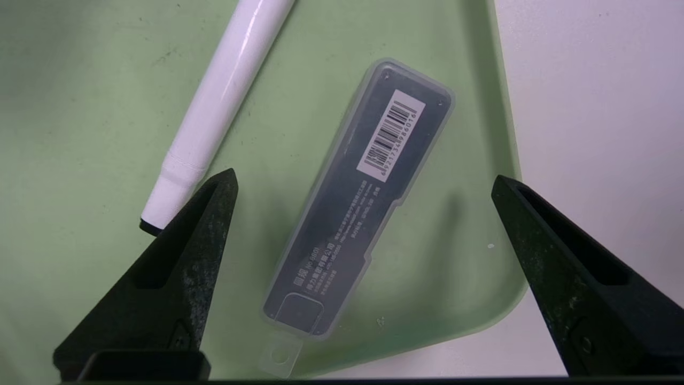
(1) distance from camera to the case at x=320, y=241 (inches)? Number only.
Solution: 5.8
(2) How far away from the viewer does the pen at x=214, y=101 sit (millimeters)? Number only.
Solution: 129
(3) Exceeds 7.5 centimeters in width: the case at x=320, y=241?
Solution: No
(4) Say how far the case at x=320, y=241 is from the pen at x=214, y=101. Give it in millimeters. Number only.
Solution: 70
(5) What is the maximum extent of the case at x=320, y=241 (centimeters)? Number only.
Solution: 12.4
